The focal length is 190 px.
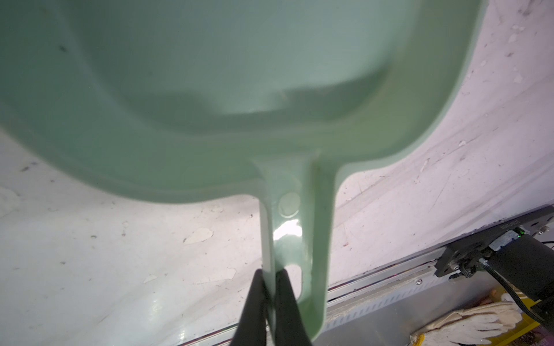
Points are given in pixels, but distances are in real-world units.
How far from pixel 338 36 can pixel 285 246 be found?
83 mm

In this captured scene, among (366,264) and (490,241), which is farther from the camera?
(490,241)

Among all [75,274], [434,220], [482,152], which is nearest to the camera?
[75,274]

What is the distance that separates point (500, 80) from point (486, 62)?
0.025 meters

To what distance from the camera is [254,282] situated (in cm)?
7.9

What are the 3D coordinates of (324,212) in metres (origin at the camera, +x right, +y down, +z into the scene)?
(0.020, 0.016, 0.077)

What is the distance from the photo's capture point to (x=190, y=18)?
65 millimetres

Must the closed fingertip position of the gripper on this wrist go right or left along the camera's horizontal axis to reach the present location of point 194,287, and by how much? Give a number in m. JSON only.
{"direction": "left", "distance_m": 0.057}

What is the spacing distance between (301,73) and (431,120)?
53 millimetres

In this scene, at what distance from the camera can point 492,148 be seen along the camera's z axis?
0.542 feet

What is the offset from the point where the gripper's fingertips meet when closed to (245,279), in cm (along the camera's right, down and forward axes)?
(-2.1, 3.3, 6.7)

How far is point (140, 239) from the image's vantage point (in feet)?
0.364

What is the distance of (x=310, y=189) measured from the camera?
7.8cm

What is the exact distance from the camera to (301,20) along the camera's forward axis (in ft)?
0.235

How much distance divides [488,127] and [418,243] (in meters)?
0.132

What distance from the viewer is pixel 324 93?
86 mm

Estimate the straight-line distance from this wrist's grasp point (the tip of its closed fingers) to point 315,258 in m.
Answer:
0.025

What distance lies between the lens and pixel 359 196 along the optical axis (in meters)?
0.147

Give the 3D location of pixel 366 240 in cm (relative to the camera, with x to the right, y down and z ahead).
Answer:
(9.0, 6.2, 18.5)

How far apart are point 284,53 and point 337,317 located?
0.317m

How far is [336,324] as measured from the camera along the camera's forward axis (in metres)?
0.287

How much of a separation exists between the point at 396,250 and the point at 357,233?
0.081m

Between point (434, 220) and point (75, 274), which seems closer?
point (75, 274)

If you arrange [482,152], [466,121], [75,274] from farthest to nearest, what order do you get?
[482,152] → [466,121] → [75,274]

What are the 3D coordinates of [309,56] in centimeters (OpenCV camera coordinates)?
(1.5, -4.2, 7.8)

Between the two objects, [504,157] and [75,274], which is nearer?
[75,274]

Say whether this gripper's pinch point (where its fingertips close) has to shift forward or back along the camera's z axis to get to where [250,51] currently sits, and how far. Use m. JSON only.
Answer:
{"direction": "back", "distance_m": 0.021}
